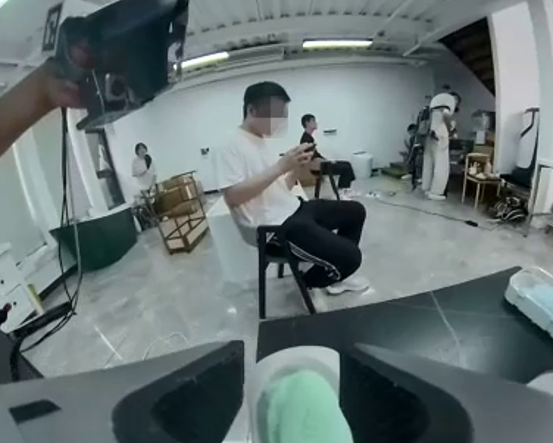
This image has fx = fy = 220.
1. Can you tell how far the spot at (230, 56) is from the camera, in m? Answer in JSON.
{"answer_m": 3.84}
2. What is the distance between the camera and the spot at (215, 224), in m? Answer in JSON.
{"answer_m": 1.57}
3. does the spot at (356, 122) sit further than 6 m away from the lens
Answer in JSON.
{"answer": false}
